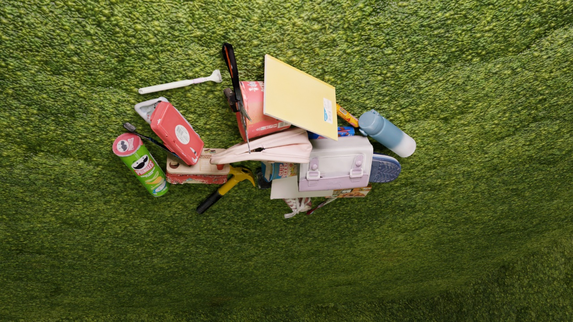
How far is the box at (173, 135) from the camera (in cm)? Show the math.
Edges: (144, 101), (197, 162)
Real size across the line of sight ≈ 19.8 cm
Apparent size = √((197 - 144)² + (162 - 101)²) = 81 px
Focal length ≈ 410 px
Depth = focal length · real size / apparent size = 410 · 19.8 / 81 = 100.2 cm
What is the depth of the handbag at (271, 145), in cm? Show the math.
Edges: (211, 155), (309, 154)
Real size across the line of sight ≈ 23.9 cm
Apparent size = √((309 - 211)² + (155 - 154)²) = 98 px
Depth = focal length · real size / apparent size = 410 · 23.9 / 98 = 100.0 cm
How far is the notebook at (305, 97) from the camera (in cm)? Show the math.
Edges: (265, 54), (337, 140)
Real size across the line of sight ≈ 24.5 cm
Apparent size = √((337 - 265)² + (140 - 54)²) = 112 px
Depth = focal length · real size / apparent size = 410 · 24.5 / 112 = 89.7 cm
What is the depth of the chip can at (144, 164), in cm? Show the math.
Edges: (118, 135), (167, 191)
Real size across the line of sight ≈ 20.3 cm
Apparent size = √((167 - 118)² + (191 - 135)²) = 74 px
Depth = focal length · real size / apparent size = 410 · 20.3 / 74 = 112.5 cm
